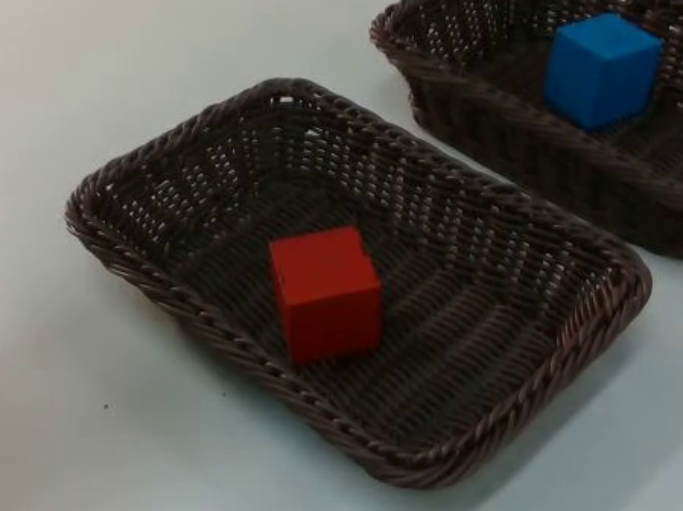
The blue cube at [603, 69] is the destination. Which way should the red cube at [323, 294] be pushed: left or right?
Right
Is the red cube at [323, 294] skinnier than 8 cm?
Yes
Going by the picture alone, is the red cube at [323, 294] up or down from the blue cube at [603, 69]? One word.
Down
